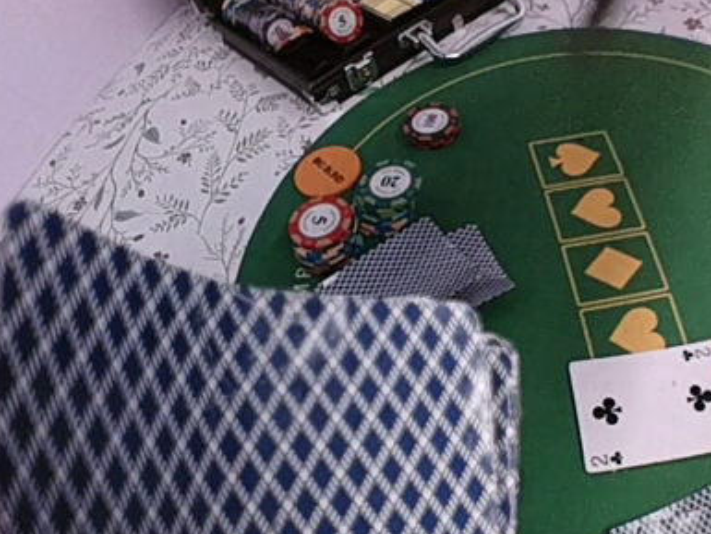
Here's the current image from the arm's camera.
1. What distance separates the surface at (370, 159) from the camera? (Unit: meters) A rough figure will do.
0.45 meters
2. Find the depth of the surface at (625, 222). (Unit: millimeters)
361 millimeters
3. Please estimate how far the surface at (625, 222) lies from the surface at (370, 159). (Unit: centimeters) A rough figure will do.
18 centimeters
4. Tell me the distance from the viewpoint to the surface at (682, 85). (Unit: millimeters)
416 millimeters
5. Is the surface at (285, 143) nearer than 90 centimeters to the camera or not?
yep
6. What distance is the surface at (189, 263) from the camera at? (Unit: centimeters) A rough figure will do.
44 centimeters
